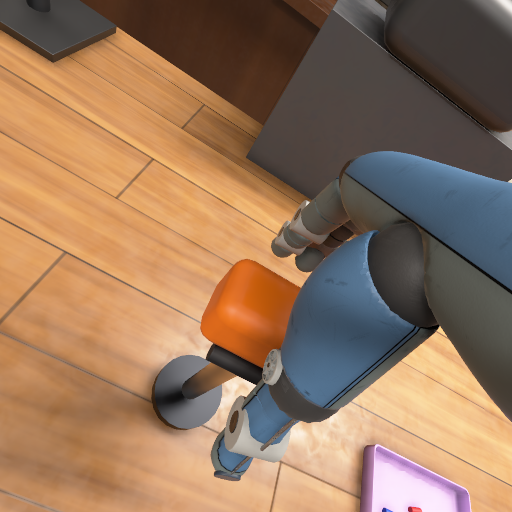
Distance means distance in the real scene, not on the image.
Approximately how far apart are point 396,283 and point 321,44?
645mm

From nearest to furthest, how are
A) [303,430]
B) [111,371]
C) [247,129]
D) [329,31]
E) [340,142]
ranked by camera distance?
1. [111,371]
2. [303,430]
3. [329,31]
4. [340,142]
5. [247,129]

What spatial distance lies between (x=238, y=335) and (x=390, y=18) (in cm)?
61.1

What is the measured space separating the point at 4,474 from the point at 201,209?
0.49 m

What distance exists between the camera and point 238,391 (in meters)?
0.52

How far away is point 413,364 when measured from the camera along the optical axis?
28.67 inches

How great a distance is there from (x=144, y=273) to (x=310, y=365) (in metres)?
0.47

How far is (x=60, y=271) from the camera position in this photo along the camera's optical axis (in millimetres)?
486

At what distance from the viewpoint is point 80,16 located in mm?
780

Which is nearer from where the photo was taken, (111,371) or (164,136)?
(111,371)

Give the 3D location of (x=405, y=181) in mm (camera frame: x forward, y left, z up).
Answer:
(126, -59, 29)

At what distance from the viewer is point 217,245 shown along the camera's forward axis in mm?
645

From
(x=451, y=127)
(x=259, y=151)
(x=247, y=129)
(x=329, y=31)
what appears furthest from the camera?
(x=247, y=129)

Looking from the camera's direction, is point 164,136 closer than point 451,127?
No

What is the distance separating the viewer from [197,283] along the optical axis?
0.58 m

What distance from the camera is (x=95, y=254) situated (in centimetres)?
52.4

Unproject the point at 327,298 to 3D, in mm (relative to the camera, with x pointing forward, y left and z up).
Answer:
(121, -27, -16)

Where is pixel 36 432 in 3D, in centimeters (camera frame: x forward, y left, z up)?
(38.3, 26.1, -21.0)

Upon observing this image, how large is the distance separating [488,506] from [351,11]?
0.99 metres

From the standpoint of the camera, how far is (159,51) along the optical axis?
5.720ft

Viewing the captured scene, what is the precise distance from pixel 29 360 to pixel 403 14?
0.76 meters

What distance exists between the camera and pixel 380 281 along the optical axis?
0.11 meters

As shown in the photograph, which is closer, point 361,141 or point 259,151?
point 361,141
